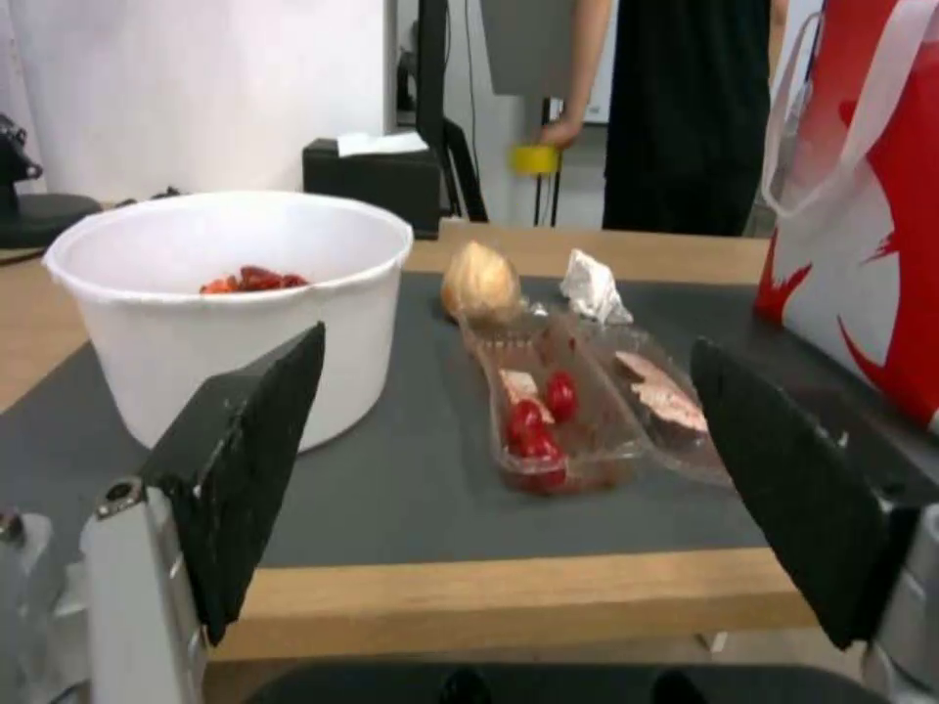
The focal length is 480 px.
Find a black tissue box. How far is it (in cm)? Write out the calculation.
Location: (399, 184)
Edges: (303, 181), (440, 195)
Apparent span = sqrt((440 - 303)^2 + (195 - 181)^2) = 138 px
Real span ≈ 19.8 cm
Depth = focal length * real span / apparent span = 480 * 19.8 / 138 = 68.9 cm
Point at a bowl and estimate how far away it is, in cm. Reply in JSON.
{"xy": [135, 262], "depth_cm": 34.5}
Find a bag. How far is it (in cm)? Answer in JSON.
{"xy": [849, 282], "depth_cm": 41.9}
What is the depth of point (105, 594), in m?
0.061
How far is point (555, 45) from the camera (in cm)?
180.9
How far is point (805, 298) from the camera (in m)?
0.480
